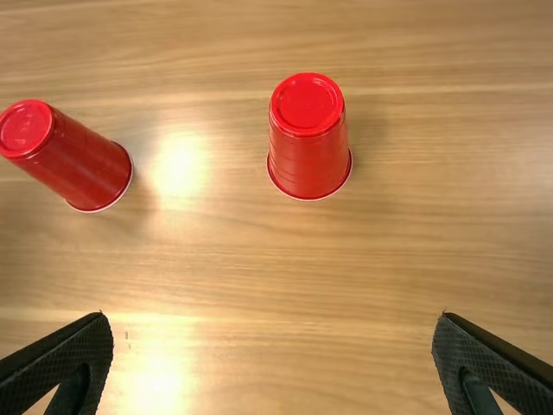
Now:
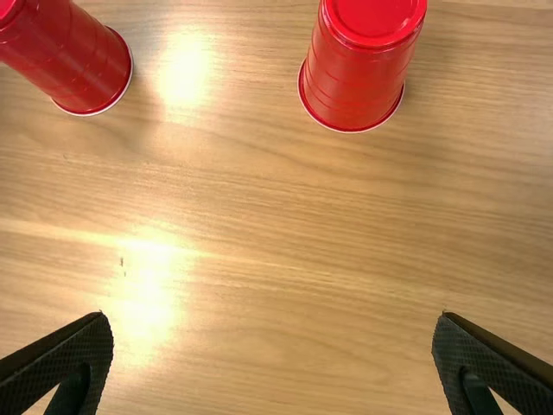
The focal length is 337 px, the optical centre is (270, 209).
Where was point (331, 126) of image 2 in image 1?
[298, 197]
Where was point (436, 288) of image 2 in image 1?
[409, 324]
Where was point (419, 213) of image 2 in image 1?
[382, 259]
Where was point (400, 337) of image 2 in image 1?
[385, 376]
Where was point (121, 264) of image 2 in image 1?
[126, 338]
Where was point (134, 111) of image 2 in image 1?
[135, 203]
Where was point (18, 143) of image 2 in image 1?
[37, 240]
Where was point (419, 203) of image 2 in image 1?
[380, 251]
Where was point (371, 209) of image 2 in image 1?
[341, 261]
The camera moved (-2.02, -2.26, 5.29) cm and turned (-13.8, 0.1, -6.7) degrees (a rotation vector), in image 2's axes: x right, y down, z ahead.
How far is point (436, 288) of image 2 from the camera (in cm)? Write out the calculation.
In image 1: (409, 324)
Lens distortion: small
Corrected for the turn = (409, 324) rotated by (13.8, -0.1, 6.7) degrees = (392, 253)
Shift in x = 392 - 436 = -44 px
Pixels from centre = 392 - 270 = 122 px
Depth = (focal length * move right - pixels from centre * move ahead) / shift = (337 * (-2.02) - 122 * 5.29) / (-44) = (-680.74 - 645.38) / (-44) = -1326.12 / (-44) = 30.1 cm
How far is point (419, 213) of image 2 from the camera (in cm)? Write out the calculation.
In image 1: (382, 259)
Lens distortion: small
Corrected for the turn = (382, 259) rotated by (13.8, -0.1, 6.7) degrees = (378, 190)
Shift in x = 378 - 419 = -41 px
Pixels from centre = 378 - 270 = 108 px
Depth = (focal length * move right - pixels from centre * move ahead) / shift = (337 * (-2.02) - 108 * 5.29) / (-41) = (-680.74 - 571.32) / (-41) = -1252.06 / (-41) = 30.5 cm
